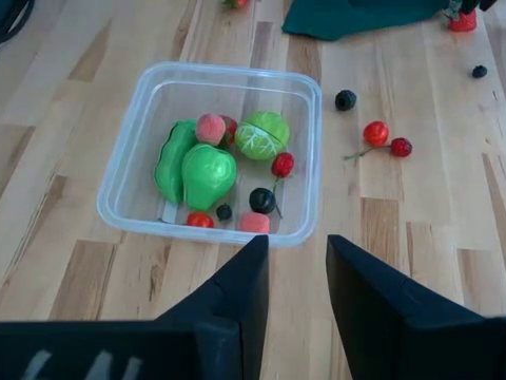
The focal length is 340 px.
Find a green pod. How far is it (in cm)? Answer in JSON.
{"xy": [182, 140], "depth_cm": 34.0}
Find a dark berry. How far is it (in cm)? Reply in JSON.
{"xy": [346, 98], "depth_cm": 38.1}
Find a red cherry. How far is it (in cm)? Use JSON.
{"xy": [401, 146], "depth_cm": 36.2}
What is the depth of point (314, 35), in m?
0.455
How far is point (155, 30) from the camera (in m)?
0.459
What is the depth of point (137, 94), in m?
0.373
